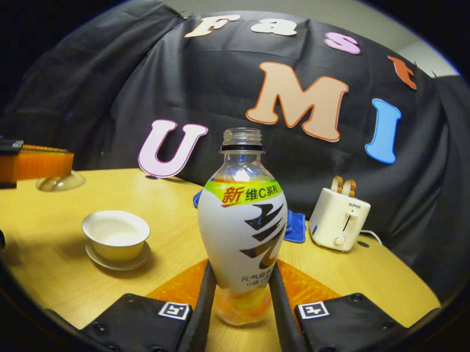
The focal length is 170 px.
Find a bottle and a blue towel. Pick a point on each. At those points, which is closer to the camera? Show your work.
Bottle: at (243, 206), depth ~ 8.7 cm
Blue towel: at (296, 229), depth ~ 46.8 cm
Comparison: 8.7 < 46.8
Closer: bottle
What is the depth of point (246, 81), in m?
0.550
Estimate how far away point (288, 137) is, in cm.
56.9
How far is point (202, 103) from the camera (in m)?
0.610
